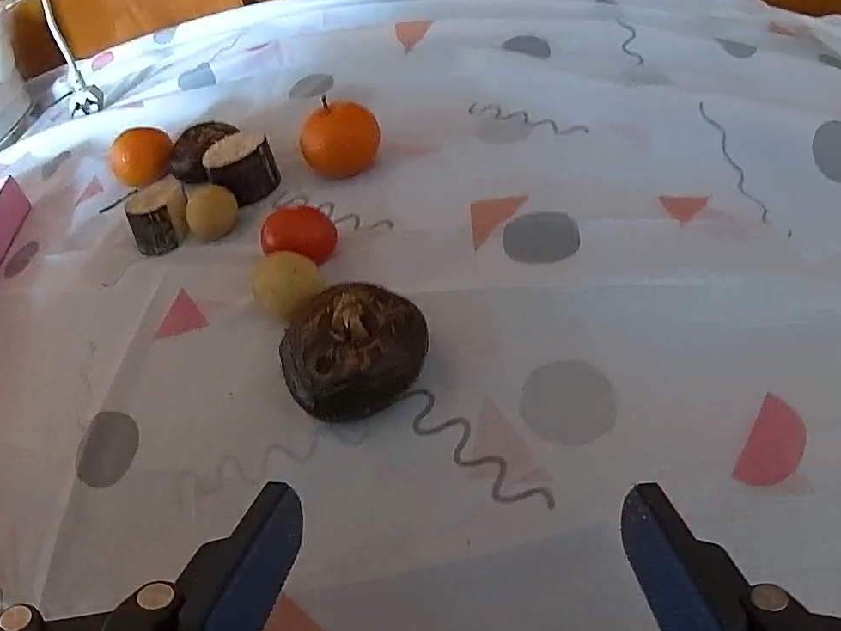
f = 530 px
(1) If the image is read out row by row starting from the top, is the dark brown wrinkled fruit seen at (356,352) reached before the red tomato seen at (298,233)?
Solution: No
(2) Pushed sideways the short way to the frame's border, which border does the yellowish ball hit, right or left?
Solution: Left
